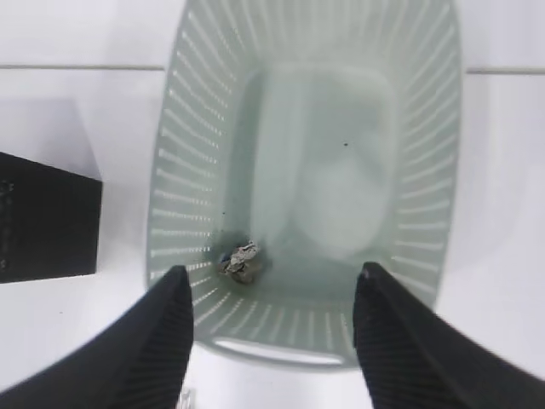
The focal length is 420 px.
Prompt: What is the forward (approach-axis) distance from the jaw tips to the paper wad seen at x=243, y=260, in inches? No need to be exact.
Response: ~6 inches

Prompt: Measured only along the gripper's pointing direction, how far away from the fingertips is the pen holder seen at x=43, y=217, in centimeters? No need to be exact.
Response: ~13 centimeters

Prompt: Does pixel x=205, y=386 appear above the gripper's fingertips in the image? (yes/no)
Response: no

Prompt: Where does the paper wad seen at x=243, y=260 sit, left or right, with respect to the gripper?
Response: left

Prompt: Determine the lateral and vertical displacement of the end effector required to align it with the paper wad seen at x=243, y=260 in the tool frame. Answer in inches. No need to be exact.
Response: 1 inch to the left, 4 inches down

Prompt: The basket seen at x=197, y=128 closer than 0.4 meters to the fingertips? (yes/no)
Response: yes

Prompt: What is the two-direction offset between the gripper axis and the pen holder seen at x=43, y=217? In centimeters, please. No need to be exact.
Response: 14 centimeters to the left, 5 centimeters down

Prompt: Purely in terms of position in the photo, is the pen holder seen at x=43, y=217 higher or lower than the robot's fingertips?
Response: higher

